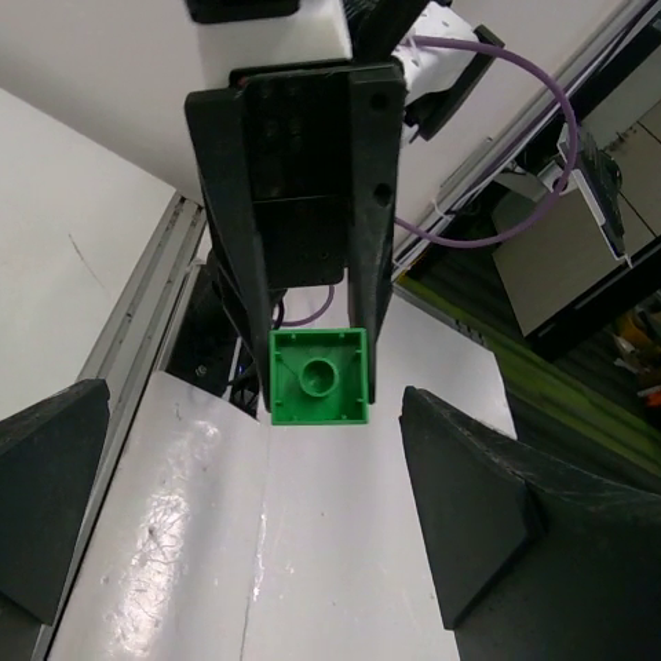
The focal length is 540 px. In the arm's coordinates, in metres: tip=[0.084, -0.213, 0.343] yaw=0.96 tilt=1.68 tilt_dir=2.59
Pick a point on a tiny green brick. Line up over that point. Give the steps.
Tiny green brick: at (317, 365)
Going straight down, the gripper lands: below the image
Offset right in the image ≈ 0.028 m
Offset up in the image ≈ 0.030 m
Image right, in the arm's axes = (cos(yaw), sin(yaw)) = (cos(0.96), sin(0.96)) = (0.574, 0.819)
Image up, in the arm's axes = (-sin(yaw), cos(yaw)) = (-0.819, 0.574)
Move = offset right × image right + offset up × image up = 0.028 × (0.574, 0.819) + 0.030 × (-0.819, 0.574) = (-0.008, 0.040) m
New position = tip + move = (0.084, -0.213) + (-0.008, 0.040) = (0.076, -0.173) m
Distance to move = √((-0.008)² + 0.040²) = 0.041 m
Lined up before the move (within 0.02 m)? 0.041 ≥ 0.02, so no
